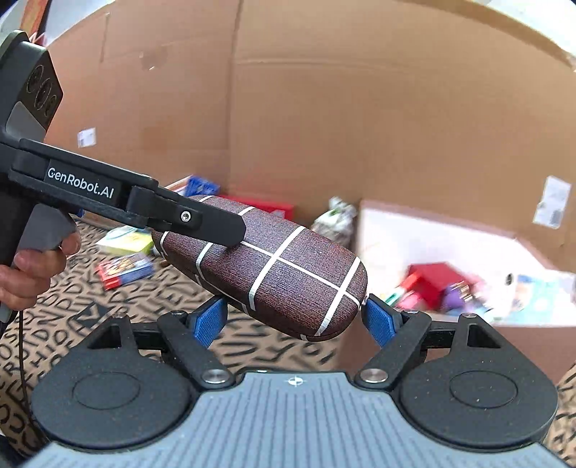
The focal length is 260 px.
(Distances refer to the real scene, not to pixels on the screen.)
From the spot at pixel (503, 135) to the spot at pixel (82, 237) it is 838 millimeters.
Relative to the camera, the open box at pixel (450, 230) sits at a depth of 379 millimeters.
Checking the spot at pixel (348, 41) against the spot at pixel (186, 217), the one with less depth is the spot at pixel (186, 217).
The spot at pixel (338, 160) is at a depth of 390 millimeters.
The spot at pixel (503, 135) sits 305 millimeters from the camera.
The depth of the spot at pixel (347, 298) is 117 millimeters.
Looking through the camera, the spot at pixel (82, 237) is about 471 millimeters away.
